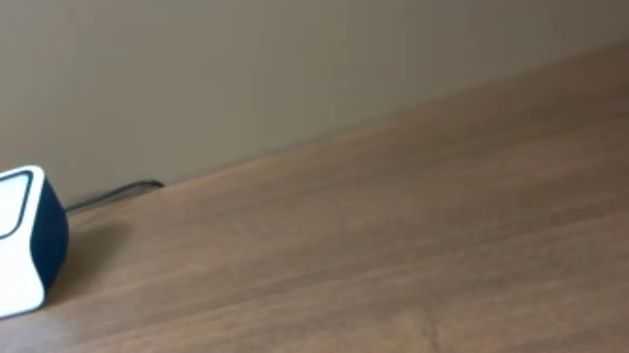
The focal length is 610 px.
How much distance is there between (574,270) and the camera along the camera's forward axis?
1.209ft

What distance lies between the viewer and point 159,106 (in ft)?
1.936

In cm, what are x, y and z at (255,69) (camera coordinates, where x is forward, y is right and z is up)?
(58.7, -5.8, 10.4)

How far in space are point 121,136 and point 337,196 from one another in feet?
0.782

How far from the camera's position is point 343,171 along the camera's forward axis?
54.5 centimetres

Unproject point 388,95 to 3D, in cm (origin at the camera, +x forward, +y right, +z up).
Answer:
(61.9, 7.0, 8.0)

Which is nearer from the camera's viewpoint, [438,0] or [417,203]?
[417,203]

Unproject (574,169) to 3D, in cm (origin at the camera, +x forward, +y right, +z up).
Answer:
(45.6, 17.8, 0.4)

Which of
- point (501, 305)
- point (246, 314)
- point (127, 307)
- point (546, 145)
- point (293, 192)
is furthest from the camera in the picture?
point (293, 192)

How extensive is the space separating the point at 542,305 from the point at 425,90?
1.028 feet

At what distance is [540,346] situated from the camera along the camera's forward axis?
0.327 meters

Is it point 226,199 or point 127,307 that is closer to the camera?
point 127,307

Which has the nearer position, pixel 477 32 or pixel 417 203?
pixel 417 203

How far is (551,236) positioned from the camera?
399 mm

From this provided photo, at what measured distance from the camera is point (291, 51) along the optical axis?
0.584 meters

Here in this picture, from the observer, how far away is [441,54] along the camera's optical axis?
608mm

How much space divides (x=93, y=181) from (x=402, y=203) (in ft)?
1.085

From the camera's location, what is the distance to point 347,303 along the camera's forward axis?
1.282 feet

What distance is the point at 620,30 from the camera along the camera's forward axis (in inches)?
24.52

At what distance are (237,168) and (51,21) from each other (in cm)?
23.0

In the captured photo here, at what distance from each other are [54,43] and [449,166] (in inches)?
14.72

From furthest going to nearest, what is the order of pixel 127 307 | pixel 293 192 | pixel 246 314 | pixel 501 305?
pixel 293 192 > pixel 127 307 > pixel 246 314 > pixel 501 305

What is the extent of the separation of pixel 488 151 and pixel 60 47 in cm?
39.4
